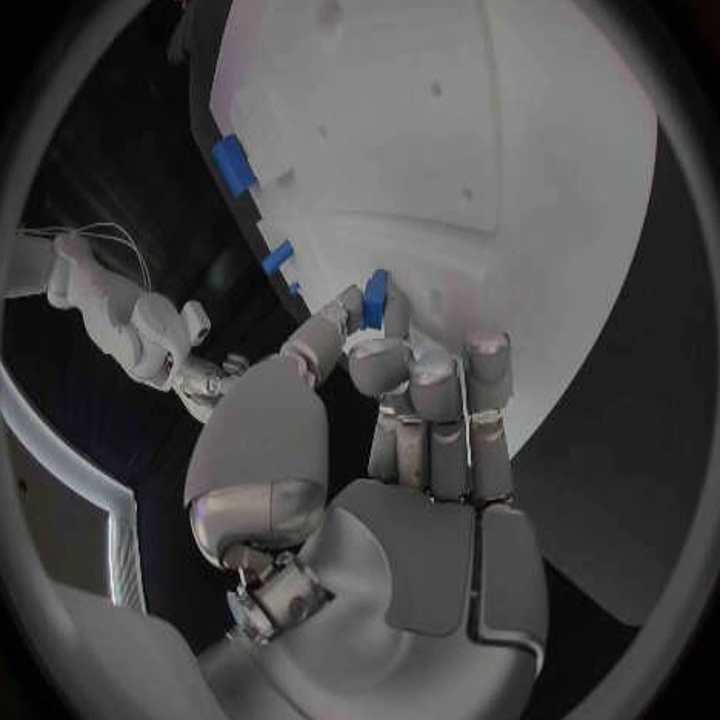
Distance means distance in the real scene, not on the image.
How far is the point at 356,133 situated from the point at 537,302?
0.099m

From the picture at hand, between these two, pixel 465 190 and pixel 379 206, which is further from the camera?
pixel 379 206

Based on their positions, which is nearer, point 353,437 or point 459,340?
point 459,340

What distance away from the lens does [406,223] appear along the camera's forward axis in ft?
0.308

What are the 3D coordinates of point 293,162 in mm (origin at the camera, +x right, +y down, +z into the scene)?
(-52, -121, 128)

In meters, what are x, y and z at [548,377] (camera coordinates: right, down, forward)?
(0.092, 0.007, 0.077)

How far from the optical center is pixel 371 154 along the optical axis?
77 millimetres

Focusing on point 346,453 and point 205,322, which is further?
point 346,453

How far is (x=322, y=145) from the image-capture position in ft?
0.313

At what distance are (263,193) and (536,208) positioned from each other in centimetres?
26.8

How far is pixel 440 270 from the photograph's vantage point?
0.092 metres

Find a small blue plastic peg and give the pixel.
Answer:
[374,299]

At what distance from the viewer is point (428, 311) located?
118 mm

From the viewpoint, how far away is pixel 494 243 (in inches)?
2.64

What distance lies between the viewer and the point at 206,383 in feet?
0.792

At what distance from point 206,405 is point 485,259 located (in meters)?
0.351

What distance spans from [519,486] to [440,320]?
0.576 feet

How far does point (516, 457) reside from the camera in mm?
137
